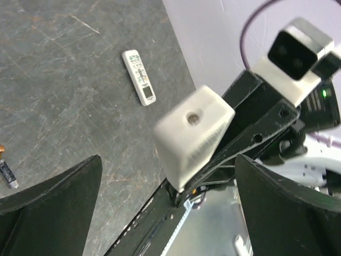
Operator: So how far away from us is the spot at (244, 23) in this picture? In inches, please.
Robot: 27.7 inches
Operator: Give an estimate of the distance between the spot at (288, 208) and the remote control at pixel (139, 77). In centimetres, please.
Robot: 49.4 centimetres
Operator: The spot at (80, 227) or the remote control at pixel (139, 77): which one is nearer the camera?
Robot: The spot at (80, 227)
